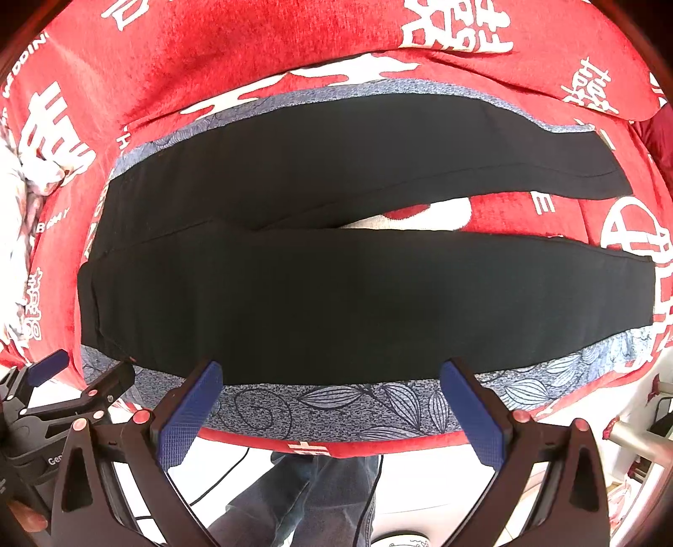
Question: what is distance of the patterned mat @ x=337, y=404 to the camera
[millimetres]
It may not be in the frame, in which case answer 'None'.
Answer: approximately 190 mm

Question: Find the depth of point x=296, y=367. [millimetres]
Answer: approximately 193 mm

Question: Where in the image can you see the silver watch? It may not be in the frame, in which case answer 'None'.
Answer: None

